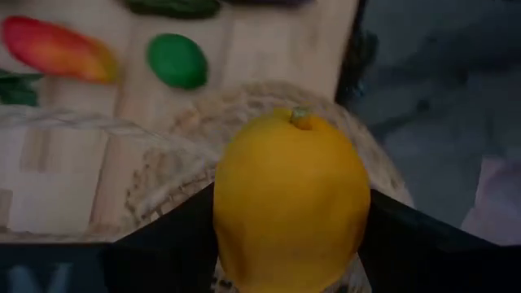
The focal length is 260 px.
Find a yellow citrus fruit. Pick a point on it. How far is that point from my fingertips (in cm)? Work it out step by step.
Where the fingertips would meet: at (286, 194), depth ≈ 11.0 cm
Yellow citrus fruit: at (290, 203), depth ≈ 7.6 cm
Forward = object depth − fingertip depth = 7.6 − 11.0 = -3.4 cm
Right of the fingertips ≈ -0.2 cm
Down from the fingertips ≈ -0.3 cm
Distance = √(forward² + right² + down²) = √((-3.4)² + (-0.2)² + (-0.3)²) = 3.4 cm
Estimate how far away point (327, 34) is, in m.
0.46
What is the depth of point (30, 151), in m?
0.34
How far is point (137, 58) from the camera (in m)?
0.37
